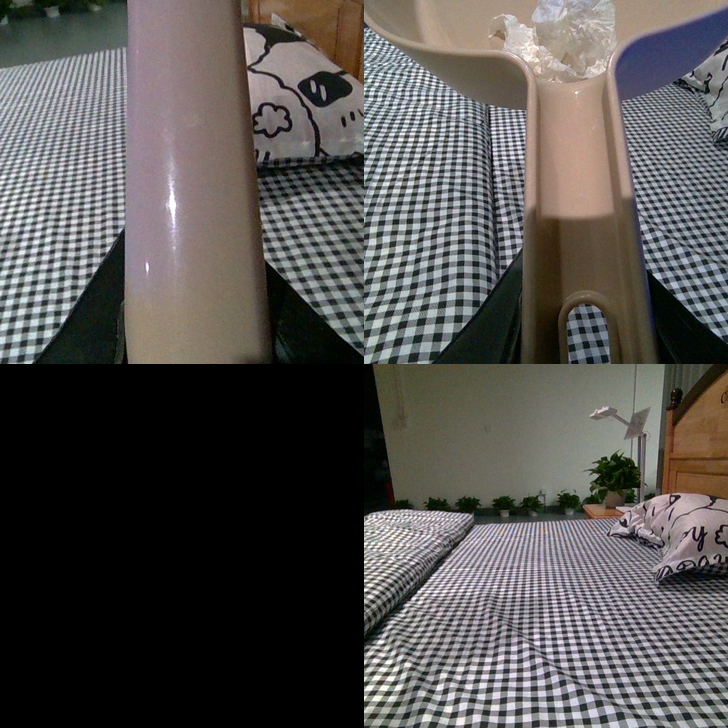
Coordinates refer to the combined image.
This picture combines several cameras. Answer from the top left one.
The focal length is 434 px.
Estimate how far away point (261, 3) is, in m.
1.356
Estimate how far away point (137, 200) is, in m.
0.079
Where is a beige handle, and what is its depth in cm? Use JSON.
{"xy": [189, 148], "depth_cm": 7.9}
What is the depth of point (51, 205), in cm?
82.2
